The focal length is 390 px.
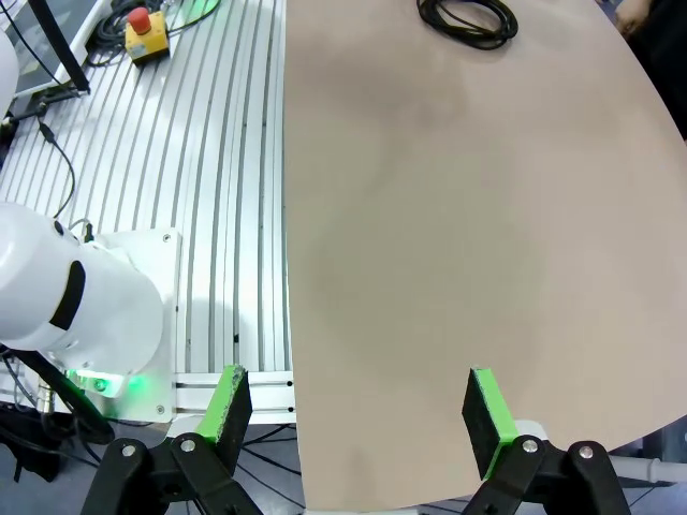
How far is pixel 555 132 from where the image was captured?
1.256 ft

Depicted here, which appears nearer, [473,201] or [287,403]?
[473,201]

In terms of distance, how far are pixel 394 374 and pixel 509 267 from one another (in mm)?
141

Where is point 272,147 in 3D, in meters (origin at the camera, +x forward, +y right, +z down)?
(0.521, -0.102, -0.166)

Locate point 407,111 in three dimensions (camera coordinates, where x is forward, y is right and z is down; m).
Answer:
(0.378, 0.065, -0.161)

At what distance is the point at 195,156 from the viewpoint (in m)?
0.519

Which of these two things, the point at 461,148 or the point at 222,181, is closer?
the point at 461,148

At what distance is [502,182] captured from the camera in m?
0.355

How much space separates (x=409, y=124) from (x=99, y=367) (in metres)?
0.410

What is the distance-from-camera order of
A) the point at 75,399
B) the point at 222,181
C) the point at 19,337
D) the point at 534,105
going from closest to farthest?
the point at 19,337, the point at 75,399, the point at 534,105, the point at 222,181

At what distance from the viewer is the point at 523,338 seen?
1.005ft

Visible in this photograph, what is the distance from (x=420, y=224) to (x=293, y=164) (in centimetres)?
12.9

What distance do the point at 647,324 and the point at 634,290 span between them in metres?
0.040

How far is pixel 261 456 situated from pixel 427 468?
3.159ft

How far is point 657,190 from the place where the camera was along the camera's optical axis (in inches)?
14.54

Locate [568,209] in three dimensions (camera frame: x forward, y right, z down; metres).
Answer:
(0.350, 0.230, -0.058)

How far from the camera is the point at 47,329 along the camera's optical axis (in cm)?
24.5

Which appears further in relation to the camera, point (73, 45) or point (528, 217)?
point (73, 45)

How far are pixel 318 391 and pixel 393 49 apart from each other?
38.2 cm

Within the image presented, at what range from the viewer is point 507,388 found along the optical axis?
292 millimetres

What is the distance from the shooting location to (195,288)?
0.457m

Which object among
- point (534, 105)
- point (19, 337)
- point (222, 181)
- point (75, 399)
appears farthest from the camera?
point (222, 181)

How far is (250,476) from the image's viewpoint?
1.054 meters
